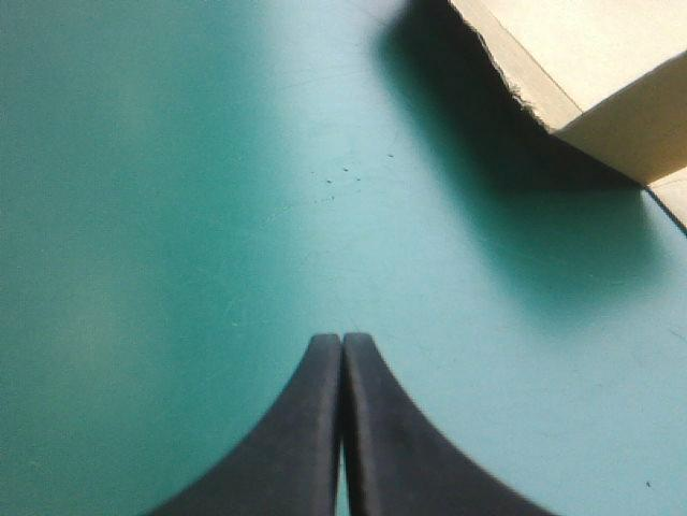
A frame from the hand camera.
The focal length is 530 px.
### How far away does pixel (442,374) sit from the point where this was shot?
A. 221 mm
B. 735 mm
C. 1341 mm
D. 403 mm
A. 221 mm

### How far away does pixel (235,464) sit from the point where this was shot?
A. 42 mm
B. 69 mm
B. 69 mm

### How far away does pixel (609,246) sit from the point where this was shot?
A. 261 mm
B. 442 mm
A. 261 mm

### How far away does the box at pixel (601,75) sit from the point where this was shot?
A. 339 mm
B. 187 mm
A. 339 mm

